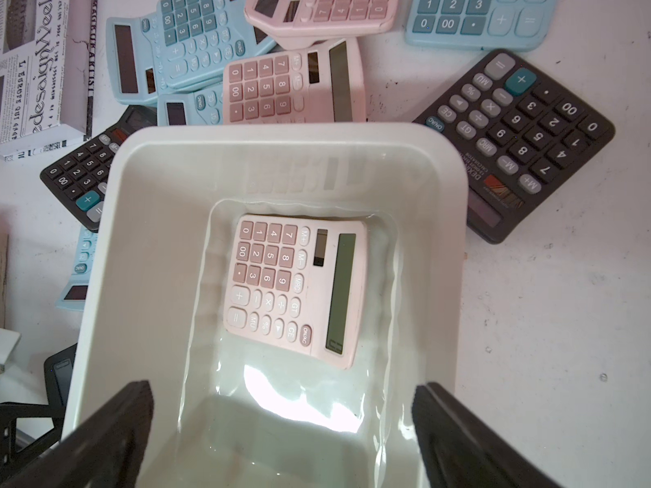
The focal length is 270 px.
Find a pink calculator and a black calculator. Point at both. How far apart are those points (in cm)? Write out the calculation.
Pink calculator: pixel (302, 85), depth ≈ 28.5 cm
Black calculator: pixel (74, 178), depth ≈ 31.6 cm
Gap across the image ≈ 27.5 cm
Depth gap = 31.6 - 28.5 = 3.1 cm
Distance = √(gap across the image² + depth gap²) = √(27.5² + 3.1²) = 27.7 cm
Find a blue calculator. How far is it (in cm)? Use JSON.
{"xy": [465, 24], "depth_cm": 26.0}
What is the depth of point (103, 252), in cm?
18.1
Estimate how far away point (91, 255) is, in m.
0.345
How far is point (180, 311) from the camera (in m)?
0.247
